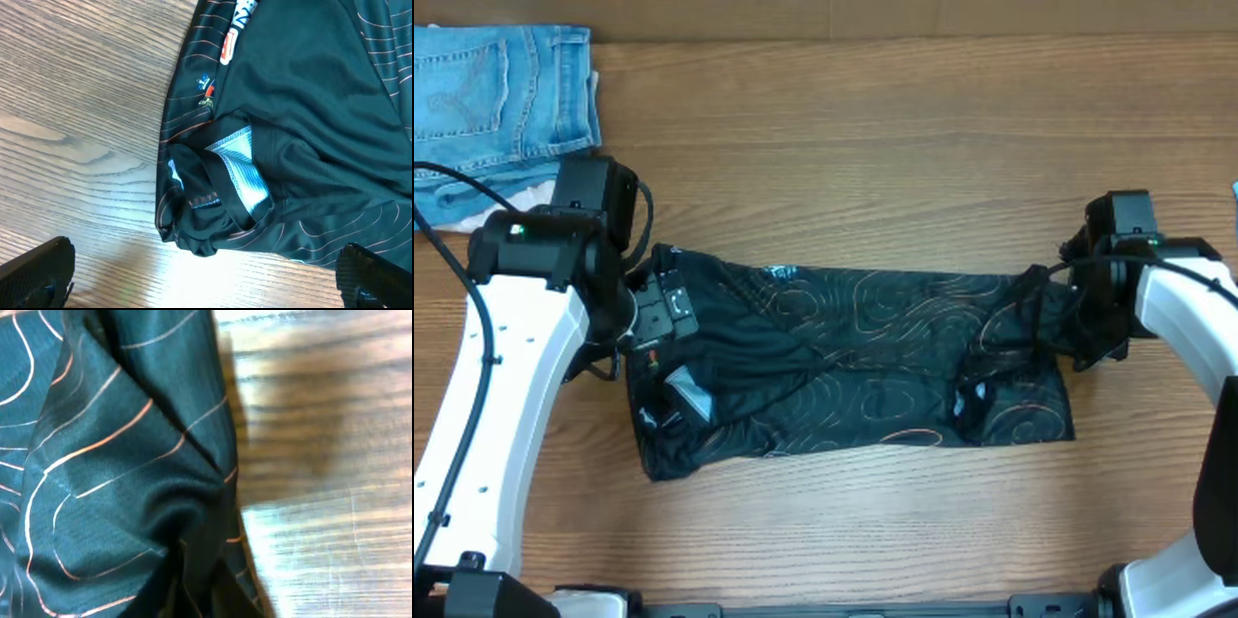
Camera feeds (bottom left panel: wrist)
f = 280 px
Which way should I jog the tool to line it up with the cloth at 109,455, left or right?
left

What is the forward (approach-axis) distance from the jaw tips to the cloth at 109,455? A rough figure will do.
2 centimetres

